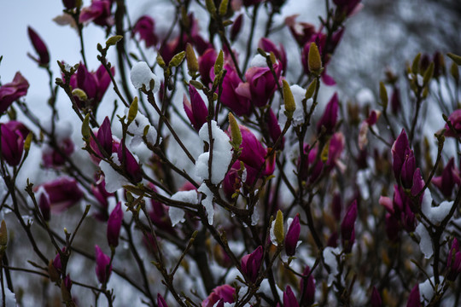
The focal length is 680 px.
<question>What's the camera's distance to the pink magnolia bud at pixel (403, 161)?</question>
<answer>I'd estimate 79.9 centimetres.</answer>
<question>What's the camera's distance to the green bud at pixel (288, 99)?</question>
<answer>I'd estimate 74.6 centimetres.</answer>
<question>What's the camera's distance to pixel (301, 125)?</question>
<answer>I'd estimate 81.8 centimetres.</answer>
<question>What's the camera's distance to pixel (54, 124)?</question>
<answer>I'd estimate 107.2 centimetres.</answer>
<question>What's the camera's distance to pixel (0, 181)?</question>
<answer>I'd estimate 83.0 centimetres.</answer>
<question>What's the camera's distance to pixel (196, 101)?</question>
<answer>I'd estimate 76.2 centimetres.</answer>
